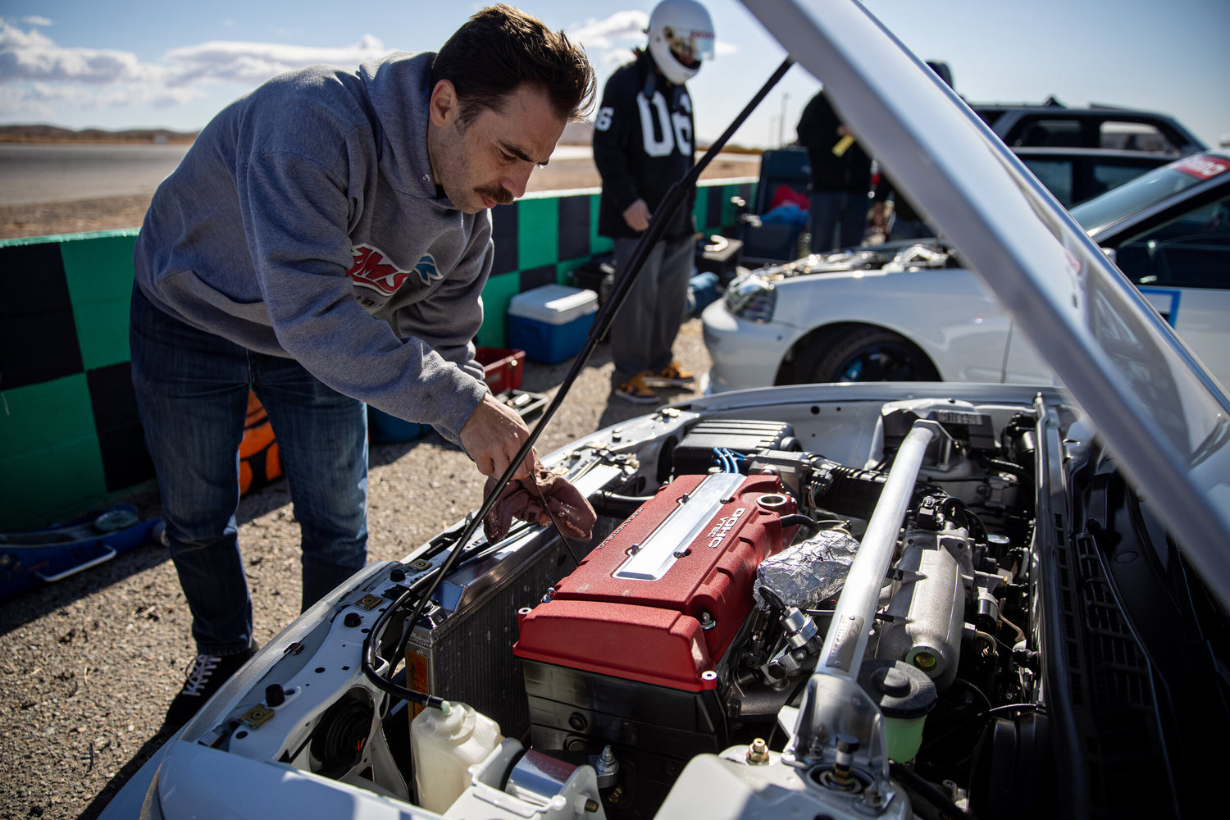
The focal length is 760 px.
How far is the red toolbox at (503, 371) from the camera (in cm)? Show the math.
Edges: (475, 357), (524, 357)
Real span ~ 29.4 cm
Apparent span = 524 - 475 = 49 px
Depth = focal length * real span / apparent span = 760 * 29.4 / 49 = 456.0 cm
